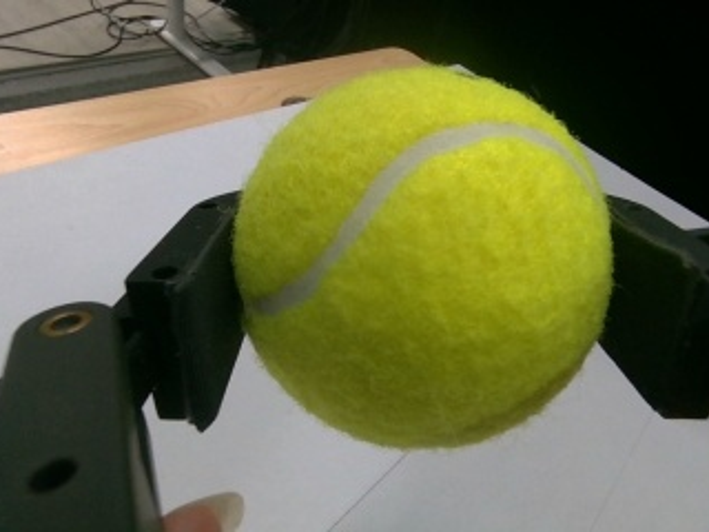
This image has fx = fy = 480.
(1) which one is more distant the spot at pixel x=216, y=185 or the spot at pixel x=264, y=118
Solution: the spot at pixel x=264, y=118
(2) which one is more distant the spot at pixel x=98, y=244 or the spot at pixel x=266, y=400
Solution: the spot at pixel x=98, y=244
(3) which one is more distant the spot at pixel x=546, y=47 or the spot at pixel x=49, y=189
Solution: the spot at pixel x=546, y=47
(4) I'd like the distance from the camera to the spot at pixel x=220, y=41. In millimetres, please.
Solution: 2077 millimeters
